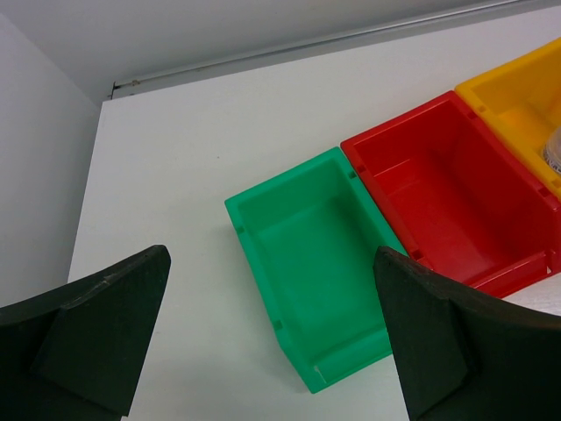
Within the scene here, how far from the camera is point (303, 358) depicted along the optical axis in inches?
10.54

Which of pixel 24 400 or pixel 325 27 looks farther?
pixel 325 27

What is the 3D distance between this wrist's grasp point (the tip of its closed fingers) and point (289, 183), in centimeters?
17.8

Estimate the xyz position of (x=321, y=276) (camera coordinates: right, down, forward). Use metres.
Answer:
(0.039, 0.063, 0.349)

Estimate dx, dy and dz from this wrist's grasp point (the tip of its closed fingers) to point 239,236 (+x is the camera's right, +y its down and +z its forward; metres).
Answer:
(-0.032, 0.002, 0.153)

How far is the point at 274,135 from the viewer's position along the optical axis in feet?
1.429

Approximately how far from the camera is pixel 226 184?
42.2cm

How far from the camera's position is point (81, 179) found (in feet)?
1.873

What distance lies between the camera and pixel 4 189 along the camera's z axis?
0.440 metres

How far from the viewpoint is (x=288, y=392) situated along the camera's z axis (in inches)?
12.36

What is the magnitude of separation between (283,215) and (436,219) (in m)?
0.156

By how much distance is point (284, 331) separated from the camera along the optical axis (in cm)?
26.1

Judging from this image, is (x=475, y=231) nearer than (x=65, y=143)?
Yes

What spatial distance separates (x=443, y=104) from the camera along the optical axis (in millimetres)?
314

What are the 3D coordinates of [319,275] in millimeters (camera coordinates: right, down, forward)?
(37, 62, 350)

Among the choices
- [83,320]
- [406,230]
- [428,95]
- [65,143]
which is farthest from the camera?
[65,143]

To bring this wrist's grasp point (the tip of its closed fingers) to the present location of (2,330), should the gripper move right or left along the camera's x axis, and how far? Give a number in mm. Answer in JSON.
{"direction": "left", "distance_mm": 46}

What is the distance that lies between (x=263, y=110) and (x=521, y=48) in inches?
12.70

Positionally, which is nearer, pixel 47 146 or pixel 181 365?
pixel 181 365

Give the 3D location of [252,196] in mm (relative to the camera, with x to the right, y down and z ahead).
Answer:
(-28, -17, 315)

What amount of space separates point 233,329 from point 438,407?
28.3 centimetres

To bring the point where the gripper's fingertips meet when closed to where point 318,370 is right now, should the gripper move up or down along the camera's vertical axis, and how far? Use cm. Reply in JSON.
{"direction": "down", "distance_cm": 11.0}

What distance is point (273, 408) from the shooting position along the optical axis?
0.311 meters

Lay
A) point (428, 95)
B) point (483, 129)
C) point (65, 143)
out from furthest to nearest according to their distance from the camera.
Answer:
1. point (65, 143)
2. point (428, 95)
3. point (483, 129)

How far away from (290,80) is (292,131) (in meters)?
0.087

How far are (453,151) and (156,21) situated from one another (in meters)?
0.449

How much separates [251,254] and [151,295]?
0.537 ft
